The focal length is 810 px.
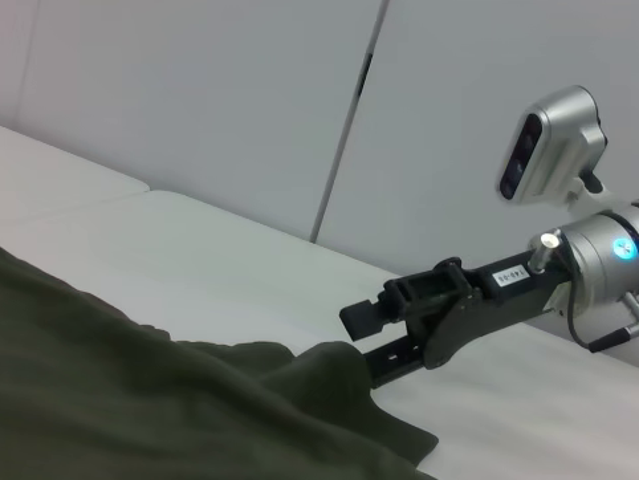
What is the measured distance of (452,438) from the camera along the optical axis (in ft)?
1.678

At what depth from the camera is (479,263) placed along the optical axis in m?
0.810

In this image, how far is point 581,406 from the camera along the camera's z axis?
0.629m

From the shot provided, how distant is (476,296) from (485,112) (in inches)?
13.06

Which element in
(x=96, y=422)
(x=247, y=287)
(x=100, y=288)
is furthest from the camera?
(x=247, y=287)

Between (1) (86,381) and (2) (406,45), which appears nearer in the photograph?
(1) (86,381)

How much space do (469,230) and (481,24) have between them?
19.6cm

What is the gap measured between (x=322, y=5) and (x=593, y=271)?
0.417 meters

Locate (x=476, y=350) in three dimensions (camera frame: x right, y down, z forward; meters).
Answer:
(0.129, 0.091, 0.677)

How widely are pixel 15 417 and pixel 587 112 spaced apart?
0.387 metres

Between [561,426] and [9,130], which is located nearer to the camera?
[561,426]

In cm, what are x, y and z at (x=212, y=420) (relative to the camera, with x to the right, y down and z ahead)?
(-5.6, 9.5, 42.5)

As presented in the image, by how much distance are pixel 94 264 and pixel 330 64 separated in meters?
0.330

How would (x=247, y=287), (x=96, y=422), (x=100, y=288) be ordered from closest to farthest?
(x=96, y=422) → (x=100, y=288) → (x=247, y=287)

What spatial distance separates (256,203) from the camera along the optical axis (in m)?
0.864

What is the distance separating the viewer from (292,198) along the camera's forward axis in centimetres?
85.1

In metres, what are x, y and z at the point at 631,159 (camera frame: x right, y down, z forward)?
(0.281, -0.073, 0.746)

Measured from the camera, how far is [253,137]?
847mm

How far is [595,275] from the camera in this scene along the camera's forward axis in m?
0.502

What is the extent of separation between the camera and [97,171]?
866 millimetres

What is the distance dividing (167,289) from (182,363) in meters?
0.153

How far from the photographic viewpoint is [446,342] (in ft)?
1.666
